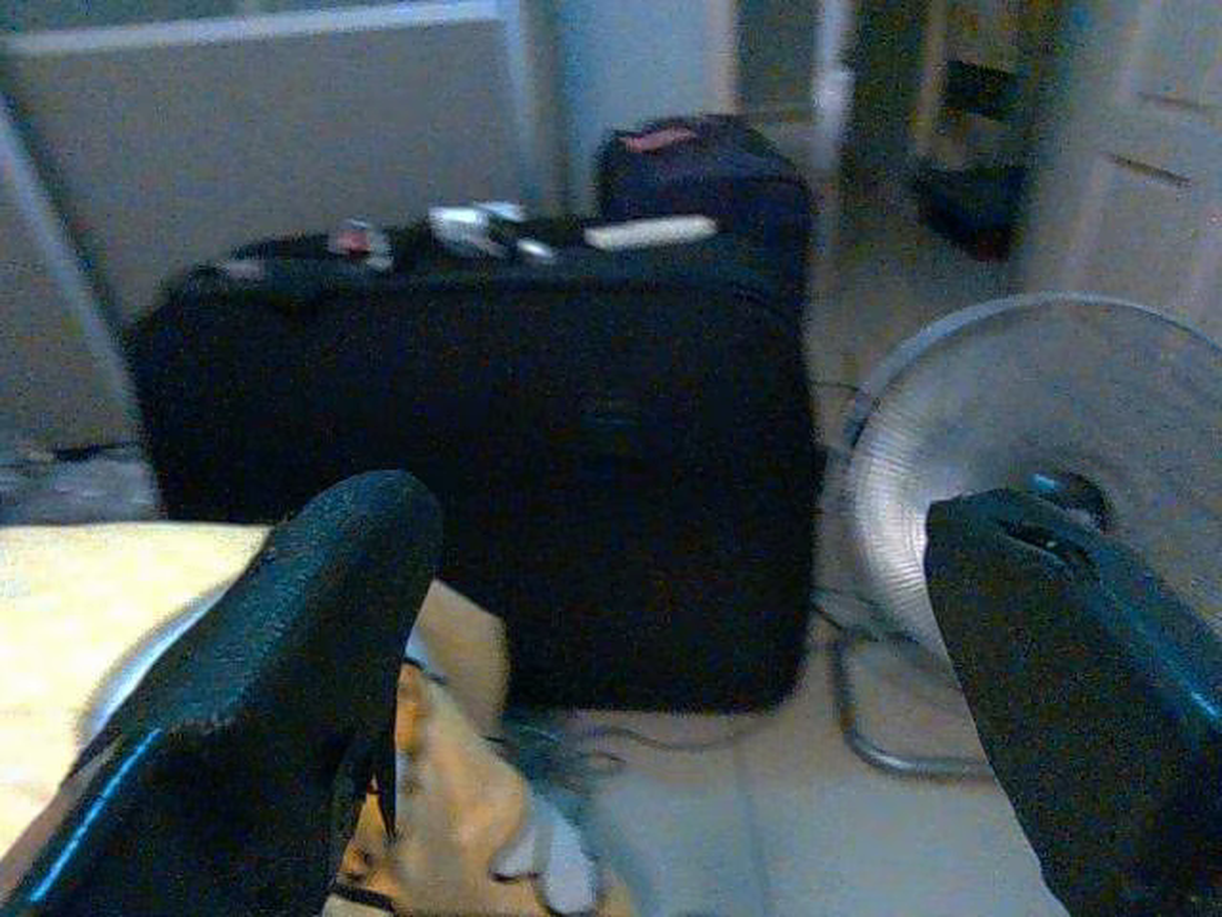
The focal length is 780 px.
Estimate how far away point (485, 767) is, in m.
0.49
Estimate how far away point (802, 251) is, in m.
0.93
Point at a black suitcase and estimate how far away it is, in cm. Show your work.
Pixel: (600, 411)
Opposite edges: (153, 457), (819, 470)
Span in pixels = sqrt((819 - 153)^2 + (470 - 457)^2) = 666 px
Real span: about 71.3 cm
Distance from the camera = focal length * real span / span in pixels = 780 * 71.3 / 666 = 83.5 cm
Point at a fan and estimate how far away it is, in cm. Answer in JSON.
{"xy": [1075, 400], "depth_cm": 82.1}
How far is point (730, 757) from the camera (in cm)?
97.3
